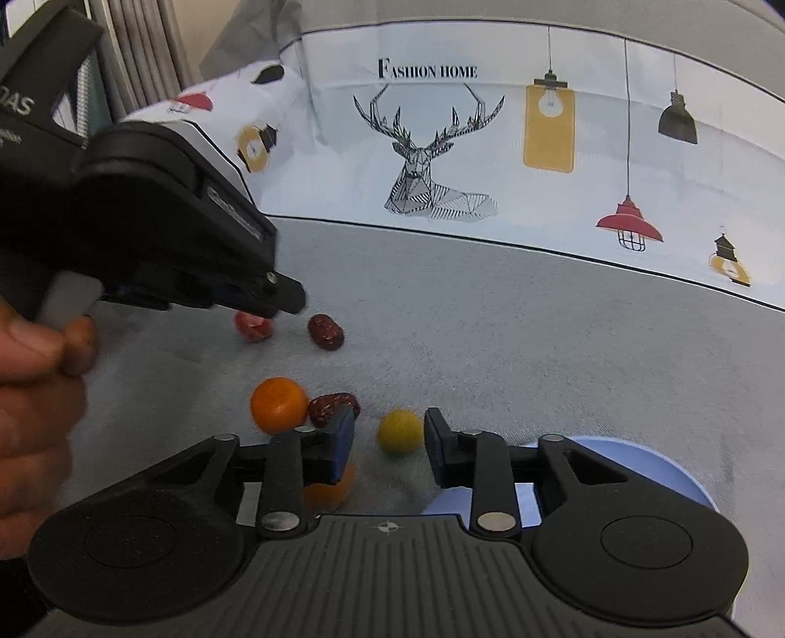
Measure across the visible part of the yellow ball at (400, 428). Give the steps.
Physical span: about 2.7 cm
Edges: (400, 409), (400, 454)
Span in the image = 454 - 409 = 45 px
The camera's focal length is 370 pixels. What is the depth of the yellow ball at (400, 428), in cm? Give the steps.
Distance = focal length * physical span / span in the image = 370 * 2.7 / 45 = 22.2 cm
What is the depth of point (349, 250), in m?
0.35
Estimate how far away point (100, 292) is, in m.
0.11
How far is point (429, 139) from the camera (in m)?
0.41
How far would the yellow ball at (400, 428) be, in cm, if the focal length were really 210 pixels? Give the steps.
Distance = focal length * physical span / span in the image = 210 * 2.7 / 45 = 12.6 cm
